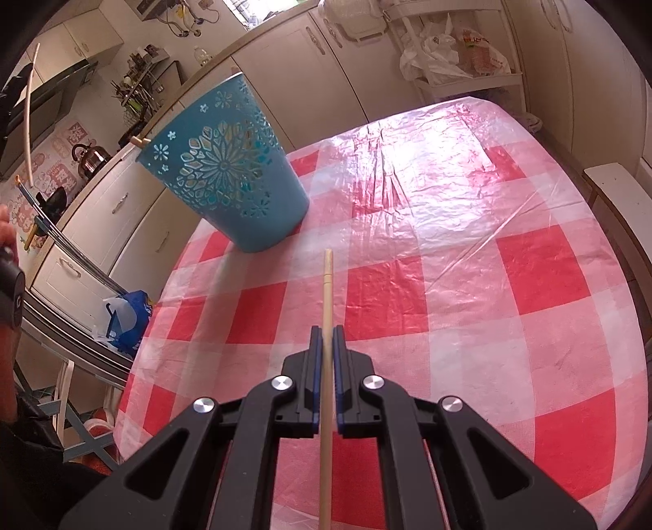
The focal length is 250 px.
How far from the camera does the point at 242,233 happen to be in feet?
0.771

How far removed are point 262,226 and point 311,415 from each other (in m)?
0.194

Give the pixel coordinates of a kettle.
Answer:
(92, 157)

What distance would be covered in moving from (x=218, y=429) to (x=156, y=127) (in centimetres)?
153.8

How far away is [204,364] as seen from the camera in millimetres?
197

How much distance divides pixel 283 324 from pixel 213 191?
0.125 meters

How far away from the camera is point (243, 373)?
6.84 inches

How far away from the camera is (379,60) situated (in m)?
0.677

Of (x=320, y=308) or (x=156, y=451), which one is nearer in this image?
(x=156, y=451)

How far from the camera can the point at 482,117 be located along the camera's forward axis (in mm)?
216

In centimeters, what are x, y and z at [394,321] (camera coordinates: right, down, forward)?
(4.0, 2.9, 14.7)

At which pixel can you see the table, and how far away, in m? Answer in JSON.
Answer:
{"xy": [530, 285], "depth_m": 0.112}

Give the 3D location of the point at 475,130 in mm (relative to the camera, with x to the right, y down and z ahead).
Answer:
(164, -159, 210)

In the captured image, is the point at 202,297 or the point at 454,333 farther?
the point at 202,297

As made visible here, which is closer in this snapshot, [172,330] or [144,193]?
[172,330]

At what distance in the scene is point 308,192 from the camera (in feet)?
0.928

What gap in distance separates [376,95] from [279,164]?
894mm

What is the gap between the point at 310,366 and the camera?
9.1 cm

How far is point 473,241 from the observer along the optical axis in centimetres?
14.9

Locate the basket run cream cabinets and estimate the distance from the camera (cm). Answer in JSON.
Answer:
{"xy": [294, 82], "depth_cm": 80.5}
